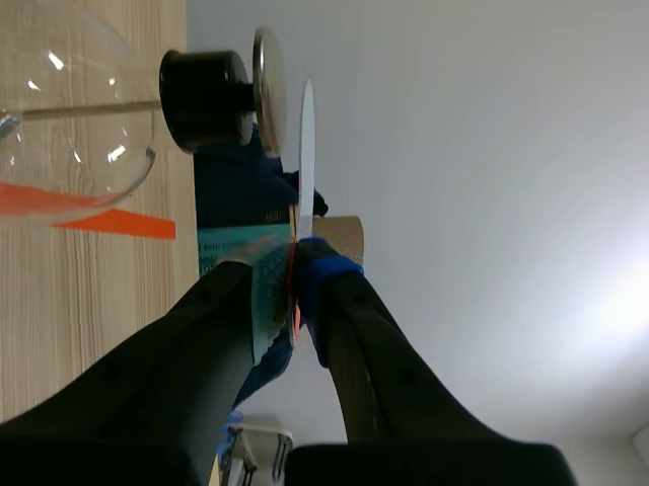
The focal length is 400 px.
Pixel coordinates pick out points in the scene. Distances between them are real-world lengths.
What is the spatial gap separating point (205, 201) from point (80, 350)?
29.6 centimetres

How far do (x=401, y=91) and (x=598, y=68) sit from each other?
1.481ft

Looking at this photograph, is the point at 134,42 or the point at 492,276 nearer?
the point at 134,42

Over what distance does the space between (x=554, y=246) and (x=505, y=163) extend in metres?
0.376

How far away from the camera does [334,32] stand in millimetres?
846

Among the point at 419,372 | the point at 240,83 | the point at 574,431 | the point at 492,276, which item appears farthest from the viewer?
the point at 574,431

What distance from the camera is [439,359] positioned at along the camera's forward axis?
66.16 inches

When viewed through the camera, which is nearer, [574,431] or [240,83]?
[240,83]

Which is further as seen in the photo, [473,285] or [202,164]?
[473,285]

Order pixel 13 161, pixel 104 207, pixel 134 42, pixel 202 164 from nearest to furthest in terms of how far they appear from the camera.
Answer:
1. pixel 13 161
2. pixel 104 207
3. pixel 134 42
4. pixel 202 164

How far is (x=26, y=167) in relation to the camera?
0.222 m

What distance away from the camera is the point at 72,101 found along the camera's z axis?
0.861ft

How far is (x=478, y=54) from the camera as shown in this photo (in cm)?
87.5

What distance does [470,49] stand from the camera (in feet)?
2.852

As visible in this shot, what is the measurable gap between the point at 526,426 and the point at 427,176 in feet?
5.811

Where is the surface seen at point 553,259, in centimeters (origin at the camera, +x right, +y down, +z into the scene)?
(71.6, 6.1, 126.9)

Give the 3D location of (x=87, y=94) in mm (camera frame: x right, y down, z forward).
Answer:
(-173, -104, 279)

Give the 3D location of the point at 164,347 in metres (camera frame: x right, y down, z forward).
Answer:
(-0.029, 0.019, 0.069)

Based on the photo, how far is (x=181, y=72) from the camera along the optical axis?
0.458ft

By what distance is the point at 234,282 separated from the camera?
91 millimetres

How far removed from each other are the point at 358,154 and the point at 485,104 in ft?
1.069

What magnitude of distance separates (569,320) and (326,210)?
1.294 m

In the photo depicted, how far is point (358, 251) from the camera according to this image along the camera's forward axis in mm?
614
